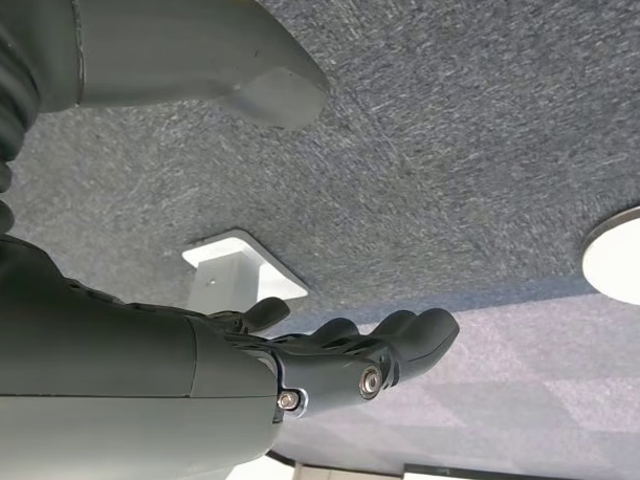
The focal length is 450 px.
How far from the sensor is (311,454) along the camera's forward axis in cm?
401.2

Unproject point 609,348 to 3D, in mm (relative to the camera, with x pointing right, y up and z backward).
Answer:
(944, -354, -1431)

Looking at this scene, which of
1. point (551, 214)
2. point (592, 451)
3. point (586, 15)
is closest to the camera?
point (586, 15)

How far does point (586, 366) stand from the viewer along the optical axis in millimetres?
1566

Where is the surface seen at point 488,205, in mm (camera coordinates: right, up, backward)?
(393, 79, -1040)

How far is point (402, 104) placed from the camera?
0.880 metres

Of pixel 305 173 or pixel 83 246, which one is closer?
pixel 305 173

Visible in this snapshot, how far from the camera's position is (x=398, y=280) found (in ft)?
4.562

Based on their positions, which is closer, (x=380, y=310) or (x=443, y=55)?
(x=443, y=55)

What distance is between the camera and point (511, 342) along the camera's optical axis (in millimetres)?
1536

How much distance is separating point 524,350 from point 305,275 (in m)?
0.826

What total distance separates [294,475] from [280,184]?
391.4 centimetres

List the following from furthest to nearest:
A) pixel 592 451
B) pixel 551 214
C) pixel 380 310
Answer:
pixel 592 451 → pixel 380 310 → pixel 551 214

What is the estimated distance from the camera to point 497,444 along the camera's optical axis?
8.402 feet

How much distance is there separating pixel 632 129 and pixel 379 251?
26.21 inches

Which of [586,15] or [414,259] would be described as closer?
[586,15]

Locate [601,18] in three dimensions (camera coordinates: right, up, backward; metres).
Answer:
(0.430, 0.338, -0.677)

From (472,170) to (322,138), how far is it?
0.335 m

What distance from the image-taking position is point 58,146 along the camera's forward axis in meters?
1.237

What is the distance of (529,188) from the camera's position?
3.180 ft

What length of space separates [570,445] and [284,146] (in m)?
2.278

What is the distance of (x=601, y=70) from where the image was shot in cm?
73.7

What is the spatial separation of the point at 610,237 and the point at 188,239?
1.186m
